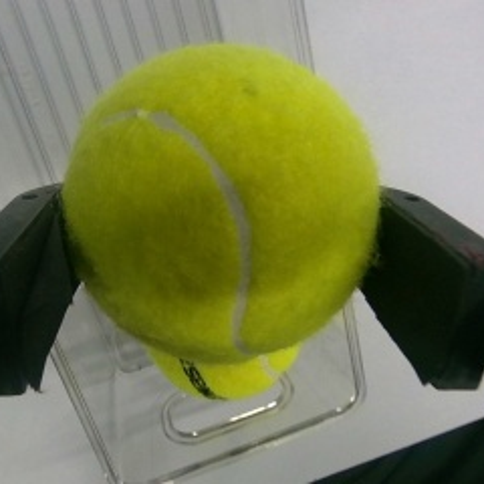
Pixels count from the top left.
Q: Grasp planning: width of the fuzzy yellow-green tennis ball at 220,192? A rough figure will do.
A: ~7 centimetres
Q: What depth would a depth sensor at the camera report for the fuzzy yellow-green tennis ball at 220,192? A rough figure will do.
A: ~8 centimetres
